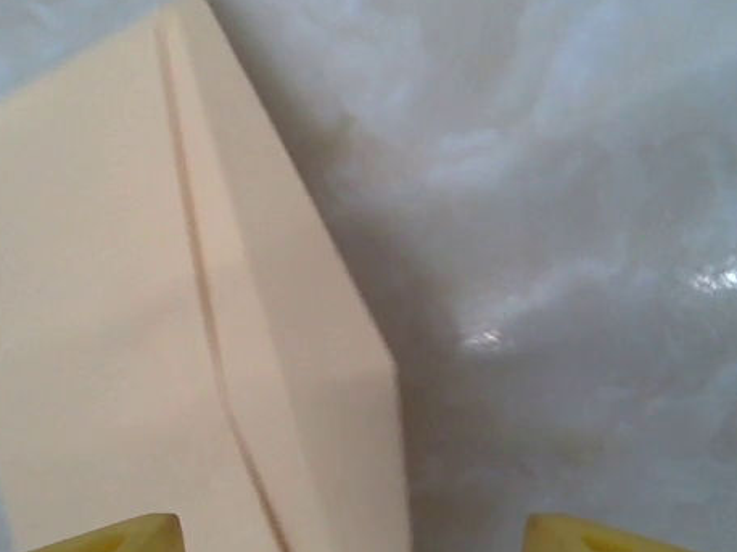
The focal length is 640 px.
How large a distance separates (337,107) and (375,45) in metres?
0.017

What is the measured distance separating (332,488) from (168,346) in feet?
0.199

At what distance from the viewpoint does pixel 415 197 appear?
154mm

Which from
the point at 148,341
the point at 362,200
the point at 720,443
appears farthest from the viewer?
the point at 148,341

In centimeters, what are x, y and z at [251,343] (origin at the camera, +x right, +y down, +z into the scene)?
(-3.1, 1.8, 16.8)

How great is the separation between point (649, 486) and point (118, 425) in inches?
5.60

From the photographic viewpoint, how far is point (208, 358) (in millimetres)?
172

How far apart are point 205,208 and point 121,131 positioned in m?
0.036

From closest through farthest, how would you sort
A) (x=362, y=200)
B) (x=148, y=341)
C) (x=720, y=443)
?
(x=720, y=443), (x=362, y=200), (x=148, y=341)

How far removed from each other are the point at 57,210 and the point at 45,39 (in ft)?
0.169

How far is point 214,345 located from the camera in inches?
6.76

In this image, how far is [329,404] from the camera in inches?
6.35

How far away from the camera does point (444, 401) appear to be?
15.2 cm

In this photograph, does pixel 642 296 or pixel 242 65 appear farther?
pixel 242 65

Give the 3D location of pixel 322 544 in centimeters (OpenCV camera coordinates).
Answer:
(-1.2, 7.0, 16.2)

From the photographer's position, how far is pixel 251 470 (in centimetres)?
16.8

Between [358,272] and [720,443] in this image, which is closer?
[720,443]

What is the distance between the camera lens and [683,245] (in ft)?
0.448

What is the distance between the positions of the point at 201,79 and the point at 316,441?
102mm

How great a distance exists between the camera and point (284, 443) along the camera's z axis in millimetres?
165

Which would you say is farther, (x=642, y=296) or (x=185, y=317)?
(x=185, y=317)

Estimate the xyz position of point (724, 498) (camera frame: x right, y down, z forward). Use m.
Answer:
(0.076, 0.047, 0.134)

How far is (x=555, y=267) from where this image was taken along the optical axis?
144 mm
